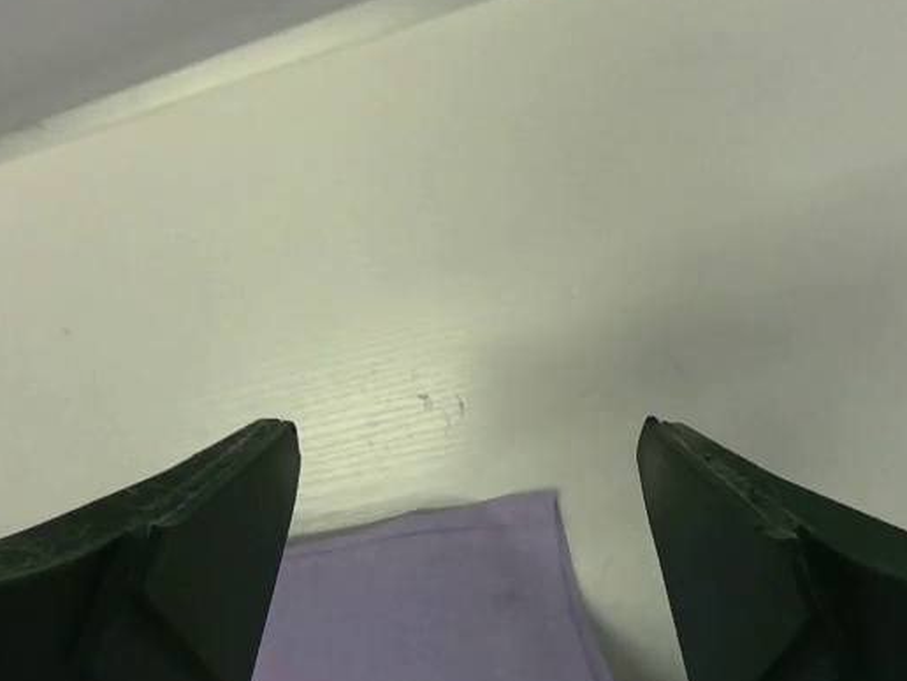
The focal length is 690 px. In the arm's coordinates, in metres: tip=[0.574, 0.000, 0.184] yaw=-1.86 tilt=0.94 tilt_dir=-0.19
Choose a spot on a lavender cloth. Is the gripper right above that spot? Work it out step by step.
Lavender cloth: pixel (428, 639)
Where the gripper would land: (506, 405)
Error right in the image ≈ -0.035 m
Error up in the image ≈ -0.106 m
Image right, in the arm's axes = (cos(yaw), sin(yaw)) = (cos(-1.86), sin(-1.86)) = (-0.285, -0.958)
Image up, in the arm's axes = (-sin(yaw), cos(yaw)) = (0.958, -0.285)
Move = error right × image right + error up × image up = -0.035 × (-0.285, -0.958) + (-0.106) × (0.958, -0.285) = (-0.092, 0.064) m
New position = tip + move = (0.574, 0.000) + (-0.092, 0.064) = (0.482, 0.064) m
Length of the move = √((-0.092)² + 0.064²) = 0.112 m
Lined up (within 0.02 m)? 0.112 ≥ 0.02, so no
